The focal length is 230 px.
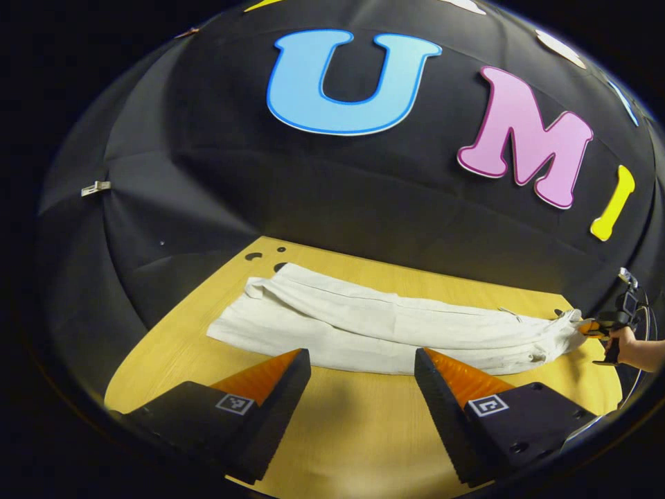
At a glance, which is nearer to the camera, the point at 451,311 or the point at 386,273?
the point at 451,311

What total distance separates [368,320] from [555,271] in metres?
0.636

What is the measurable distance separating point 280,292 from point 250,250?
233 mm

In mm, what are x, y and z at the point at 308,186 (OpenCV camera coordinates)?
(-55, -156, 465)

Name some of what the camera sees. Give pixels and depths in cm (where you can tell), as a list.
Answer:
- wooden table [351,430]
- white trousers [379,326]: 35.1 cm

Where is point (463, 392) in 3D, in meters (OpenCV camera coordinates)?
(0.060, 0.079, 0.072)

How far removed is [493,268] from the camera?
1.627 ft

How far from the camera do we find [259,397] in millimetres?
79

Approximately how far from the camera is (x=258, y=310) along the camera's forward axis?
0.359m

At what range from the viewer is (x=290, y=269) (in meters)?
0.495

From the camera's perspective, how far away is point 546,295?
0.493 meters

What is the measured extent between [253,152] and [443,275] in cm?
60.5

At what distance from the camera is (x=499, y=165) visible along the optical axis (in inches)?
12.36

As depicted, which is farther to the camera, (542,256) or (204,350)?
(542,256)

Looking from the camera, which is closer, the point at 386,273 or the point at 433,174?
the point at 433,174

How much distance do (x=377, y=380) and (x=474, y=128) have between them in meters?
0.512

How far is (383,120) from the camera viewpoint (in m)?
0.325

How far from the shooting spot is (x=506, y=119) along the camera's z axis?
0.251 metres
